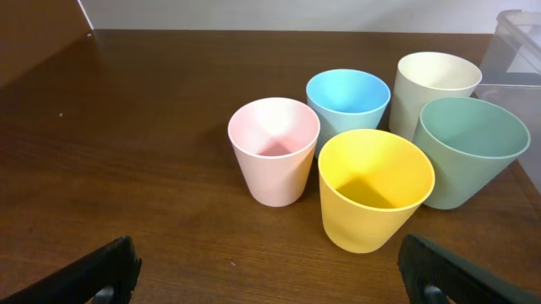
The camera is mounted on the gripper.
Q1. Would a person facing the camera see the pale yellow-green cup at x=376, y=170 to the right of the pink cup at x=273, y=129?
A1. No

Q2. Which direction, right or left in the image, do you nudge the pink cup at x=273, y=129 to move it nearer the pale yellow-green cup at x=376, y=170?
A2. Right

